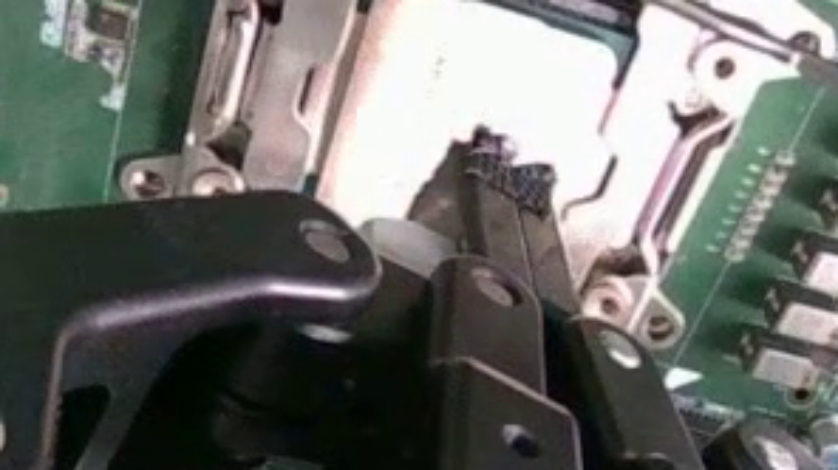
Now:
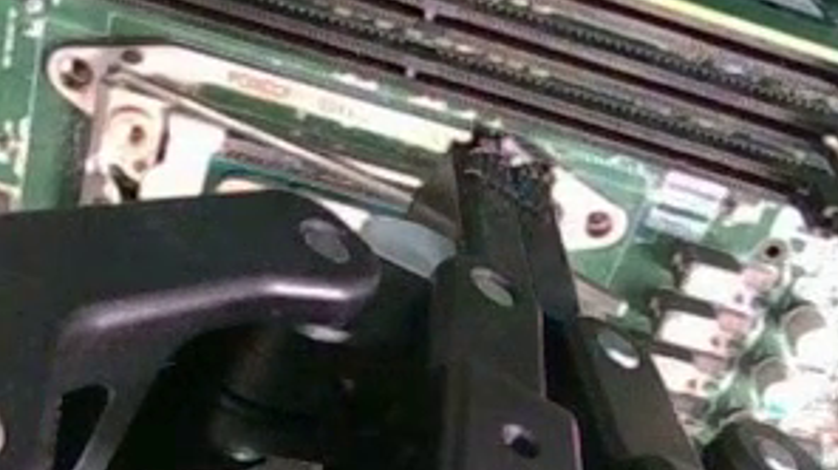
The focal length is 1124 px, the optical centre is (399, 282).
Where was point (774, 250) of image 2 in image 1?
out of view
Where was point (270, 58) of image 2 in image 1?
out of view
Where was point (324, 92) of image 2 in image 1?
out of view
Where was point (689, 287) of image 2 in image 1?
out of view
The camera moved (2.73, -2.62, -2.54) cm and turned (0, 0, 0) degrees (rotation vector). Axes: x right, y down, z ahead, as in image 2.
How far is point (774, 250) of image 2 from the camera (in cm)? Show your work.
In image 1: out of view, so can't triangulate
Depth ≈ 20.0 cm
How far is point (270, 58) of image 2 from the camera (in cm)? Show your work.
In image 1: out of view, so can't triangulate
Depth ≈ 18.6 cm
